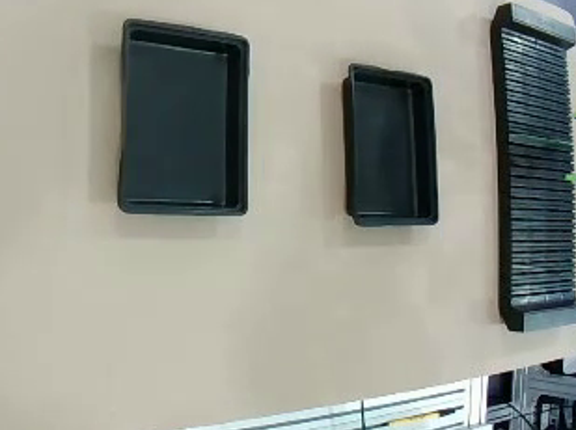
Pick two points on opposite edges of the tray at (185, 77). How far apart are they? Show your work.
True span ≈ 12.8 cm
Edge pixels: (124, 117), (247, 118)
Span in the image = √((247 − 124)² + (118 − 117)²) = 123 px
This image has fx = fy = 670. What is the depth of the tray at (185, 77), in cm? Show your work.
Depth = focal length × true span ÷ span in the image = 670 × 12.8 ÷ 123 = 69.7 cm
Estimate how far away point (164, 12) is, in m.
0.668
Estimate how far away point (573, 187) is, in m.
0.976
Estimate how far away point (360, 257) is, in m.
0.793
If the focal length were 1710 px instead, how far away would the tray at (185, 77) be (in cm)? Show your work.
Depth = focal length × true span ÷ span in the image = 1710 × 12.8 ÷ 123 = 178.0 cm
